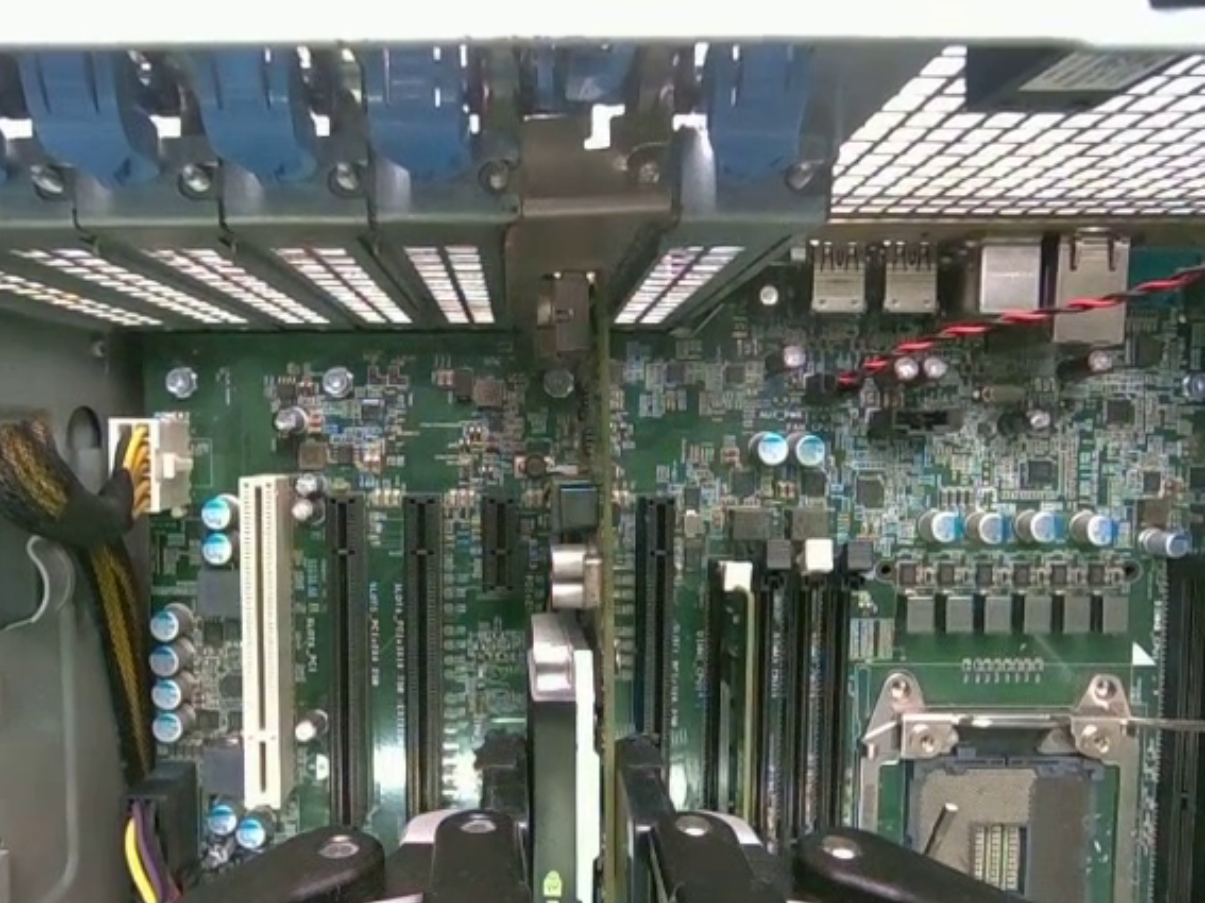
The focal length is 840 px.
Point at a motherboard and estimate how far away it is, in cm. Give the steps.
Pixel: (880, 591)
Endpoints: (151, 541), (1183, 622)
Apparent size = √((1183 − 151)² + (622 − 541)²) = 1035 px
Actual size ≈ 28.0 cm
Distance = focal length × actual size ÷ apparent size = 840 × 28.0 ÷ 1035 = 22.7 cm
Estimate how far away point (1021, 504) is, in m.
0.223
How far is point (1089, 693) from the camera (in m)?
0.225
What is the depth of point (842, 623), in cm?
22.3
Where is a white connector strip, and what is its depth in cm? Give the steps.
Pixel: (266, 527)
Endpoints: (265, 477), (269, 806)
Apparent size = √((269 − 265)² + (806 − 477)²) = 329 px
Actual size ≈ 8.5 cm
Distance = focal length × actual size ÷ apparent size = 840 × 8.5 ÷ 329 = 21.7 cm
